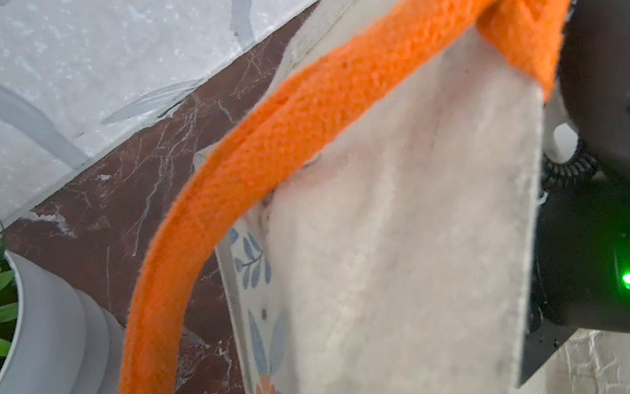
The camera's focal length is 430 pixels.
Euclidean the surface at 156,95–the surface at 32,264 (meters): 0.232
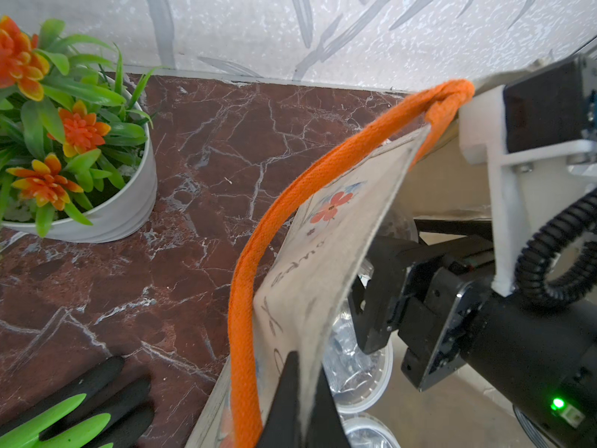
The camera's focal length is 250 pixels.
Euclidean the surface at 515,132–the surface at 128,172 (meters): 0.246
